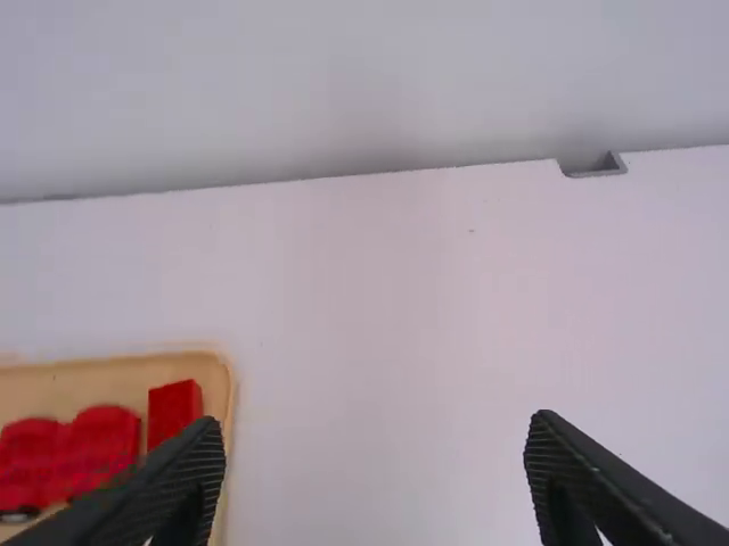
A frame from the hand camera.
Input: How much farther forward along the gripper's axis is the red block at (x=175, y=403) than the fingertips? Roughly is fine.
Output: Approx. 6 inches.
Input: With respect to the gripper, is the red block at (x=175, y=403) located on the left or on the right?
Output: Left.
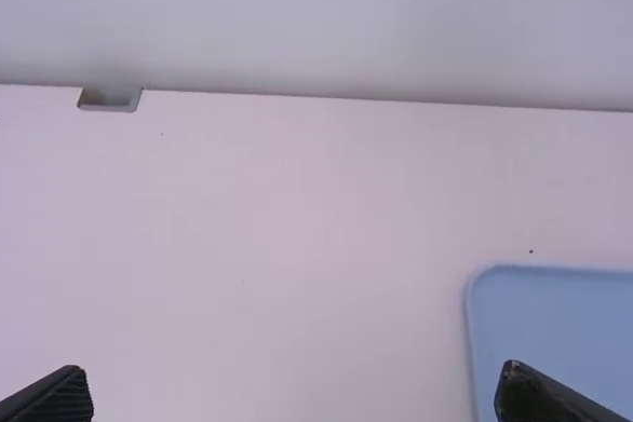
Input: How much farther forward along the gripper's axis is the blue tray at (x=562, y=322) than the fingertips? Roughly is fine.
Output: Approx. 8 inches.
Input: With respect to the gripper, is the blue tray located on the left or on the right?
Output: Right.
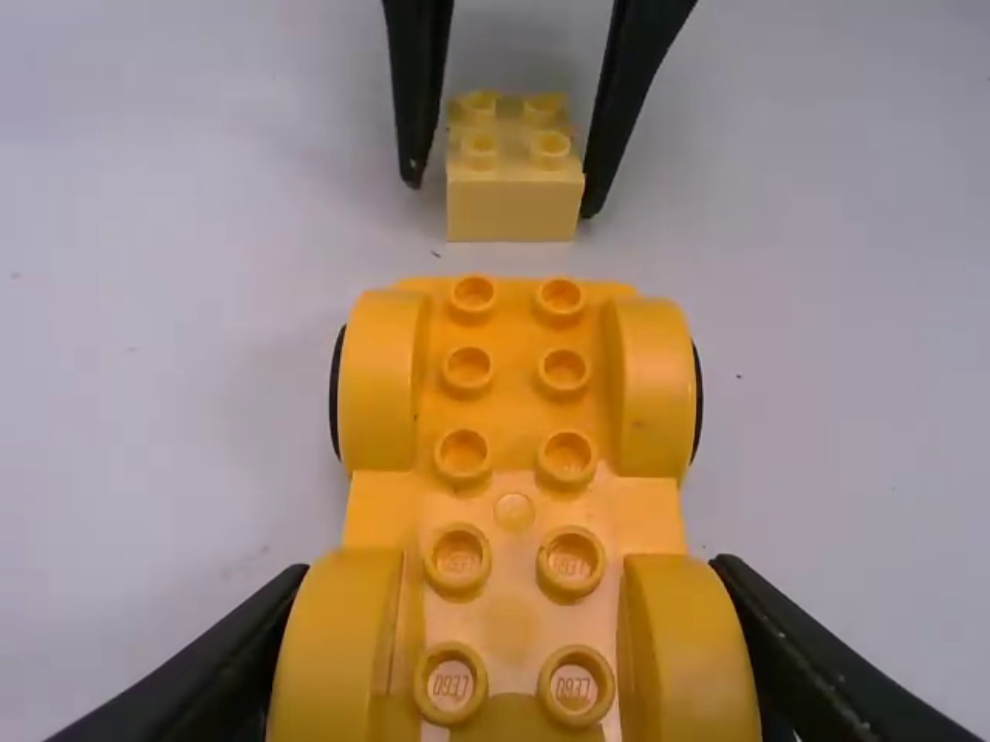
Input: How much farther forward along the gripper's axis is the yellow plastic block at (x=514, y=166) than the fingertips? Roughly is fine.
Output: Approx. 3 inches.
